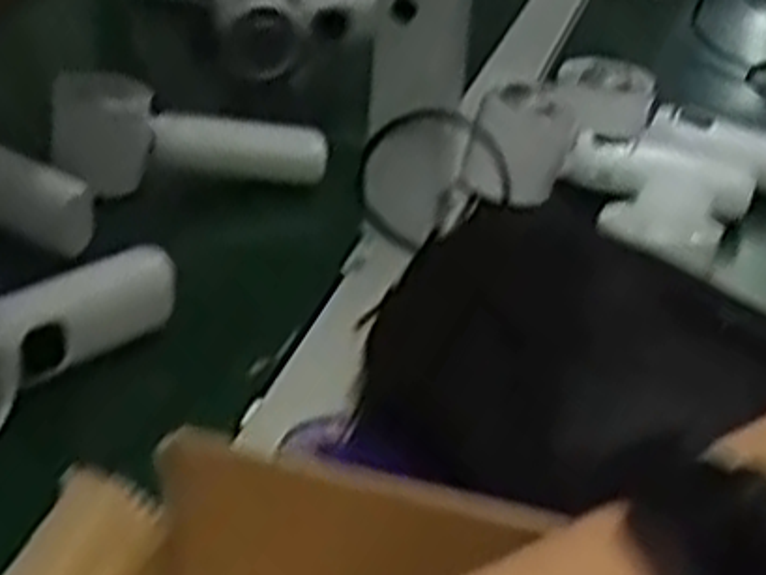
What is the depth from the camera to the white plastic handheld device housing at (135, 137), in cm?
72.5
